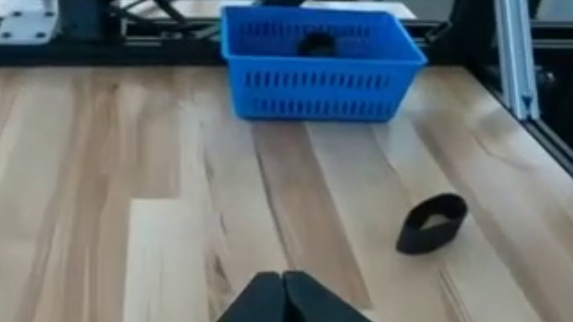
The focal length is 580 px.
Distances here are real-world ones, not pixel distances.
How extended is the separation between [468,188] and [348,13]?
20.1 cm

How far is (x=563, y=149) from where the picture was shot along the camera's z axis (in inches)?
18.34

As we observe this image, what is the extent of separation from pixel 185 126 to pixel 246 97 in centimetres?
5.2

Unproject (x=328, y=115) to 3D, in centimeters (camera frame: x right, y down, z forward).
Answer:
(3.2, -3.5, 46.7)

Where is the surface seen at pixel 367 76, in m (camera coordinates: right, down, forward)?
(0.059, -0.063, 0.446)

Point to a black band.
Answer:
[432,222]

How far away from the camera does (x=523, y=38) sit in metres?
0.524

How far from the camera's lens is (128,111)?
45.8 centimetres

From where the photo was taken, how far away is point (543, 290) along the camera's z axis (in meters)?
0.333

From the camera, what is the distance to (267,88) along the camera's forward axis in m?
0.445

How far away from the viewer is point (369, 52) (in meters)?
0.535

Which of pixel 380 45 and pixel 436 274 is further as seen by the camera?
pixel 380 45

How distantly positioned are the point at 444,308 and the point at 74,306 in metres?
0.195

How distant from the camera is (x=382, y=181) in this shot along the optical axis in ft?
1.345

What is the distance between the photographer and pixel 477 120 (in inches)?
19.54

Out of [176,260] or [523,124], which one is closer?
[176,260]

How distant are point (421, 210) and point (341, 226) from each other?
50 mm

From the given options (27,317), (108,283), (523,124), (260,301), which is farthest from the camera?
(523,124)
